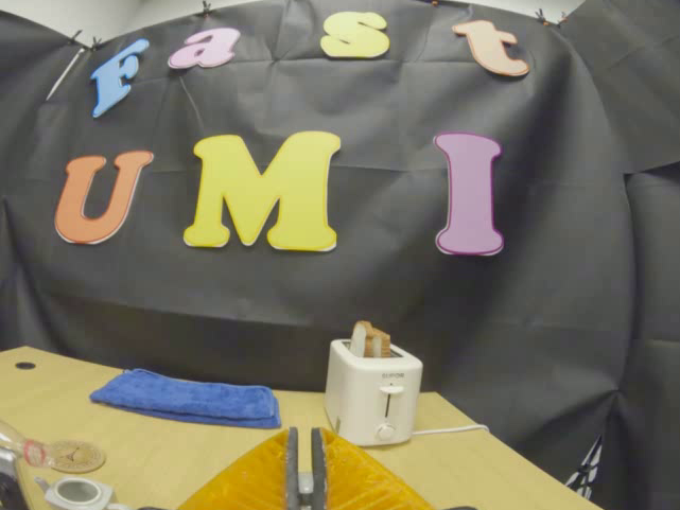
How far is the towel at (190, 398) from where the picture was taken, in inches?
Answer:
21.6 inches
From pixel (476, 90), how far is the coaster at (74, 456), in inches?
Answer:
44.5 inches
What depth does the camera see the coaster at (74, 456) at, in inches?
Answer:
10.5 inches
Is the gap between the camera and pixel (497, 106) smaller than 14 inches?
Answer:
No
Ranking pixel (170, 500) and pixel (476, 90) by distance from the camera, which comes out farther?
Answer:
Pixel (476, 90)
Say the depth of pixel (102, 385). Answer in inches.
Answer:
21.9 inches
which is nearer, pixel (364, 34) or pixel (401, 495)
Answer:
Pixel (401, 495)
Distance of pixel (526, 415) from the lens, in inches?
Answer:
23.2 inches
